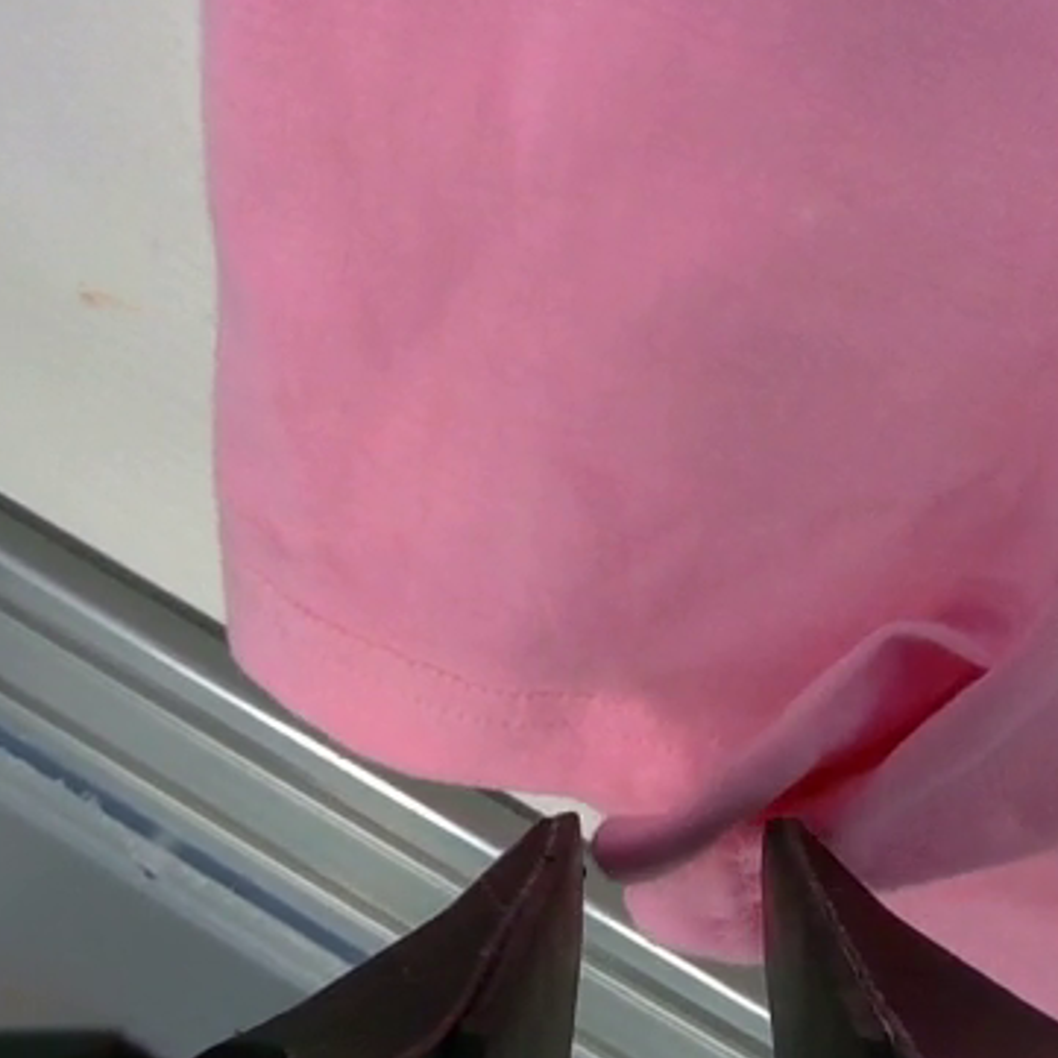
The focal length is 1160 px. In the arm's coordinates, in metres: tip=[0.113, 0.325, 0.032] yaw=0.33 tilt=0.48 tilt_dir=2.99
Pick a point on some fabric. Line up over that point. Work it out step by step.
Fabric: at (986, 429)
Going straight down, the gripper lands at: (708, 783)
Offset right in the picture ≈ 0.026 m
Offset up in the picture ≈ 0.052 m
Picture right, in the arm's axes = (cos(yaw), sin(yaw)) = (cos(0.33), sin(0.33)) = (0.946, 0.324)
Picture up, in the arm's axes = (-sin(yaw), cos(yaw)) = (-0.324, 0.946)
Move = offset right * picture right + offset up * picture up = 0.026 * (0.946, 0.324) + 0.052 * (-0.324, 0.946) = (0.008, 0.058) m
Target = tip + move = (0.113, 0.325) + (0.008, 0.058) = (0.121, 0.383) m
Distance to move = sqrt(0.008^2 + 0.058^2) = 0.059 m
Lined up to begin with (within 0.02 m)? 0.059 >= 0.02, so no
